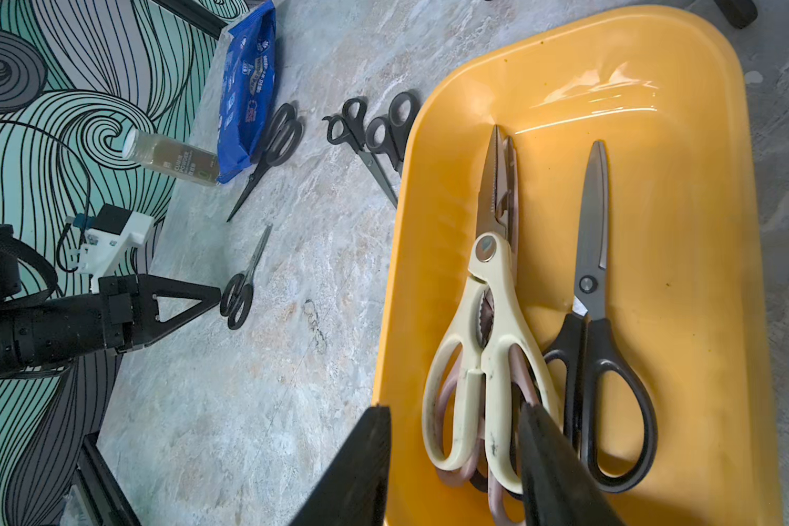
the cream-handled scissors @ (491, 326) offset from gripper (L/R): 2.4 centimeters right
fingertip plane to the cream-handled scissors @ (491, 326): 9.2 centimeters
